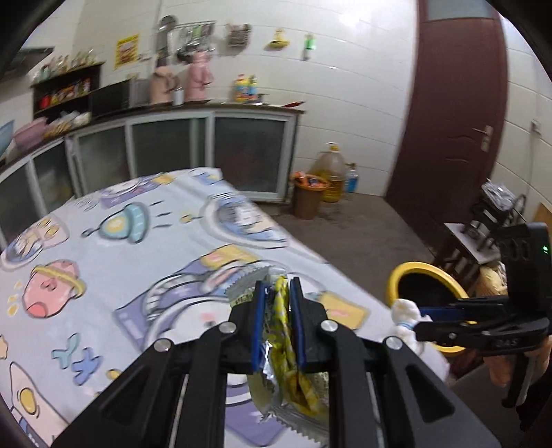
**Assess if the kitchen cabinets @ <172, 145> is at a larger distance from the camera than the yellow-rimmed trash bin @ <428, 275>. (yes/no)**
yes

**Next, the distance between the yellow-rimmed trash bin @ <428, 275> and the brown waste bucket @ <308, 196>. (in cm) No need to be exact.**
104 cm

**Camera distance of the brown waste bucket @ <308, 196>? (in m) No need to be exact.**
1.42 m

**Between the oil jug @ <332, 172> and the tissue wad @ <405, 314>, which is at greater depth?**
the oil jug

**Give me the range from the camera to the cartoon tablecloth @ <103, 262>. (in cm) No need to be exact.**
28 cm

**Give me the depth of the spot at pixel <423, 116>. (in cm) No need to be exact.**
132 cm

